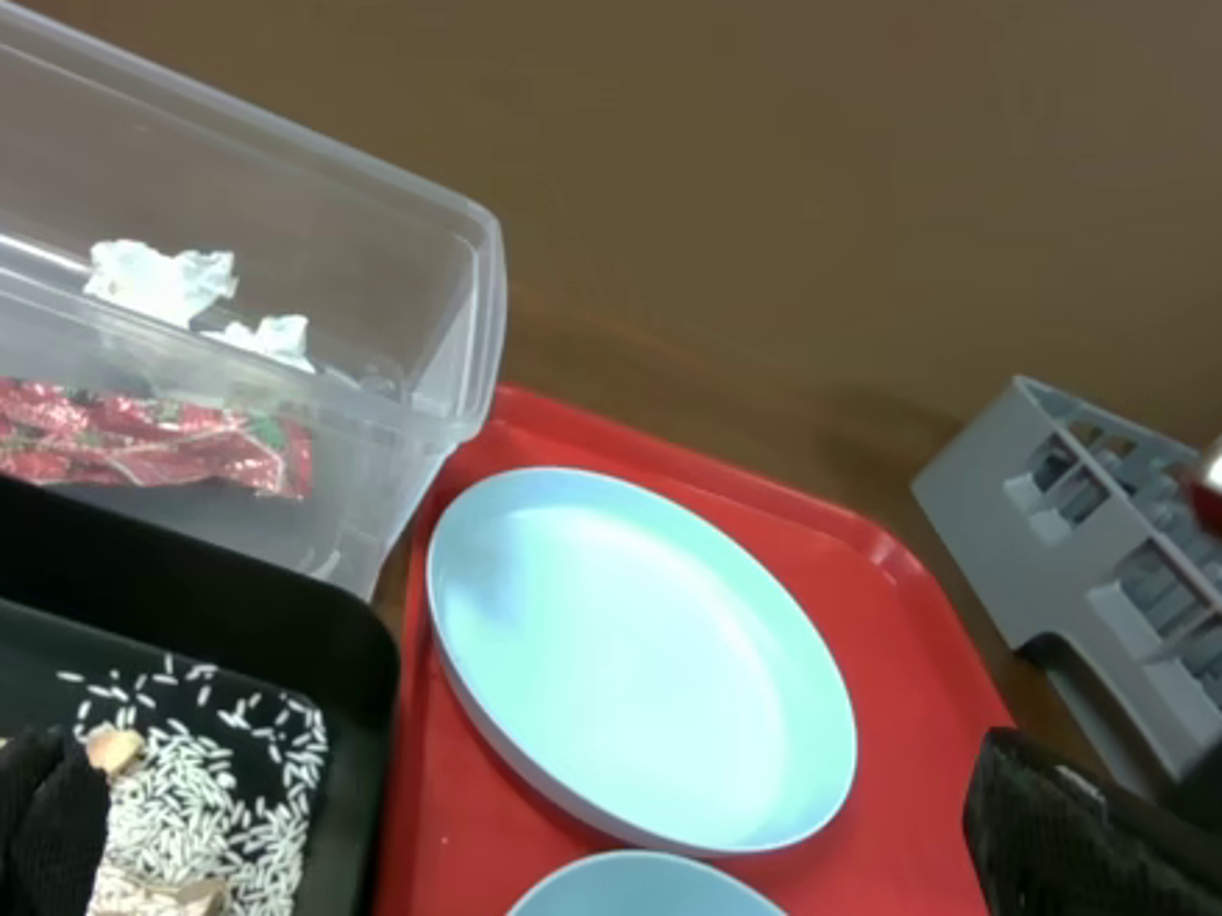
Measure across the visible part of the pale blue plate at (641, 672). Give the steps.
Physical size ≈ 18.4 cm
Edges: (464, 493), (806, 836)
Apparent size = √((806 − 464)² + (836 − 493)²) = 484 px
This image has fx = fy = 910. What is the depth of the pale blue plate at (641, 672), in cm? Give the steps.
Distance from the camera = focal length × physical size / apparent size = 910 × 18.4 / 484 = 34.6 cm
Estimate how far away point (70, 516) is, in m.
0.26
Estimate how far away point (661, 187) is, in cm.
57.8
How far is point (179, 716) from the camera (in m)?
0.27
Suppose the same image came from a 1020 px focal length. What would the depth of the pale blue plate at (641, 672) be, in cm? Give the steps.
Distance from the camera = focal length × physical size / apparent size = 1020 × 18.4 / 484 = 38.8 cm
